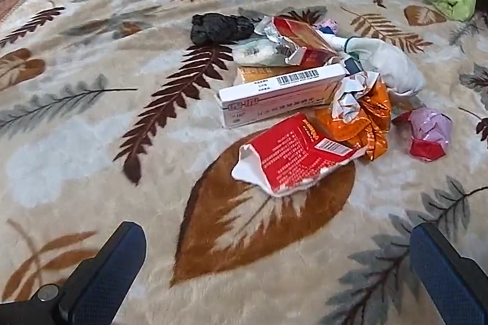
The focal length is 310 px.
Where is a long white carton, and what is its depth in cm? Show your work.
Pixel: (266, 99)
Endpoints: (221, 109), (340, 80)
Apparent size = sqrt((340 - 221)^2 + (109 - 80)^2) = 122 px
True size: about 10.6 cm
Depth = focal length * true size / apparent size = 310 * 10.6 / 122 = 26.9 cm
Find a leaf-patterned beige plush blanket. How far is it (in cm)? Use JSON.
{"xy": [263, 317], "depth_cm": 17.3}
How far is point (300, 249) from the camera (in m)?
0.207
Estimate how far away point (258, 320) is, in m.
0.170
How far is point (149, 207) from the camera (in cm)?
21.2
